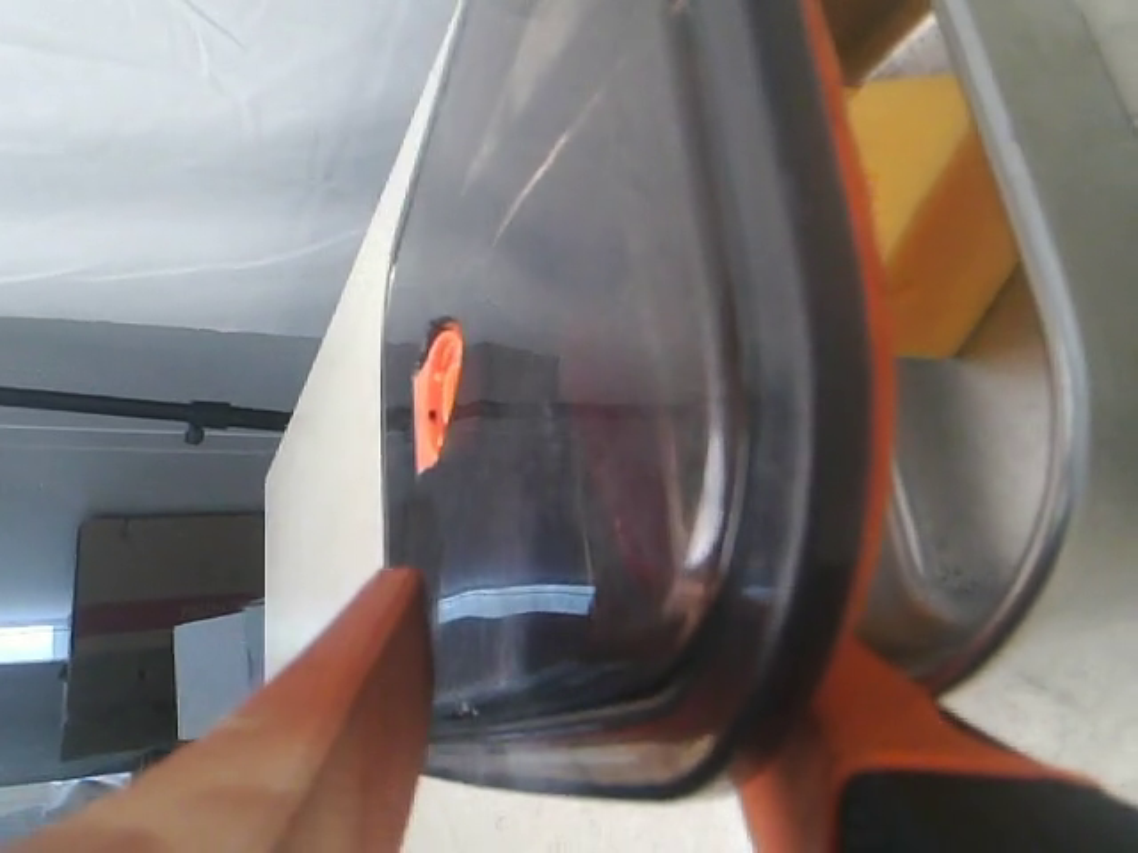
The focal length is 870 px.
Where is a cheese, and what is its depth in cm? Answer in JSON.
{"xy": [946, 240], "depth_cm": 15.5}
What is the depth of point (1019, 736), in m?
0.15
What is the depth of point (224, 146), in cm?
64.2
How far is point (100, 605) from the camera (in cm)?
171.0
